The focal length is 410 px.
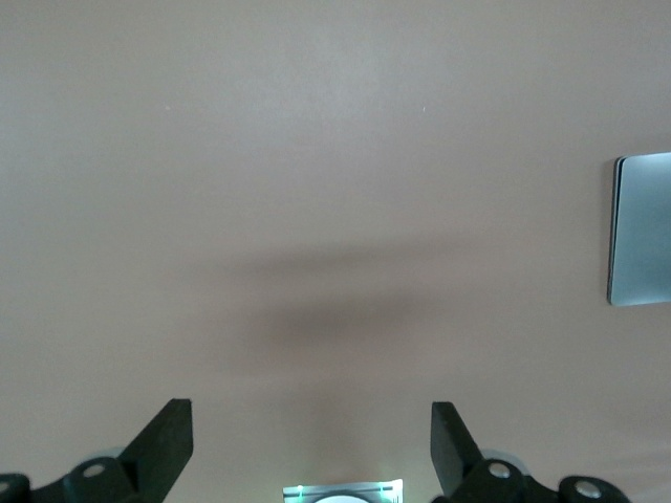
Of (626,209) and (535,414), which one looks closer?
(626,209)

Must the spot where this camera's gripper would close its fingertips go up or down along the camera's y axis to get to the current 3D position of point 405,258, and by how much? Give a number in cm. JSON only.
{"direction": "up", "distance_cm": 5.9}

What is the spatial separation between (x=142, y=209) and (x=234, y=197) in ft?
0.416

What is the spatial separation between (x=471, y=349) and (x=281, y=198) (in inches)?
13.78

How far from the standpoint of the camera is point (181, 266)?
0.564 metres

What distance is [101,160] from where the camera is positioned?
1.737 ft

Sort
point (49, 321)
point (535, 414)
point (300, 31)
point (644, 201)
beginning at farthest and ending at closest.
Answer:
1. point (535, 414)
2. point (49, 321)
3. point (644, 201)
4. point (300, 31)

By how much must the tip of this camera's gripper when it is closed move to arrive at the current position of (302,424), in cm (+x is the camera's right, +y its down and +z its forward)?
(-4.6, 19.9, 46.2)

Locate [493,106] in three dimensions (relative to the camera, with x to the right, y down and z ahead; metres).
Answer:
(0.197, -0.191, 0.515)

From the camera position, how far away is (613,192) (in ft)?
1.782

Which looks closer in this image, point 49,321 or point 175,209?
point 175,209

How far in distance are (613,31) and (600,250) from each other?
278mm

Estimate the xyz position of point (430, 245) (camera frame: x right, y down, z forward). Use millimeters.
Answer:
(126, -14, 559)

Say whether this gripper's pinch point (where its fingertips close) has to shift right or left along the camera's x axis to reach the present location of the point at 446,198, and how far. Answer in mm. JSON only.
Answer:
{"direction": "right", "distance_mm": 154}

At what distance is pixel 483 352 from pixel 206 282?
41.5cm

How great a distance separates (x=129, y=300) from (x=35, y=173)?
206 mm

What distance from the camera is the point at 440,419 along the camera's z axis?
136 millimetres

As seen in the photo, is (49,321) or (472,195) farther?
(49,321)

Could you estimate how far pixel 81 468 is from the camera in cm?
10.3

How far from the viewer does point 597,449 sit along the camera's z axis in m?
0.636

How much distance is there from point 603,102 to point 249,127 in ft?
1.493

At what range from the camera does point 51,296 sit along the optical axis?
1.883 feet

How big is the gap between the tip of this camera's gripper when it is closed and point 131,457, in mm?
70

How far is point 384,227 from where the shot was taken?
55.2 centimetres

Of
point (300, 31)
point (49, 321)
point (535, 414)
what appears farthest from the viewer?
point (535, 414)

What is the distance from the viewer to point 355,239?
0.556 m

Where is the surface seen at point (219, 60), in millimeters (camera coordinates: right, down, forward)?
(-147, -243, 500)
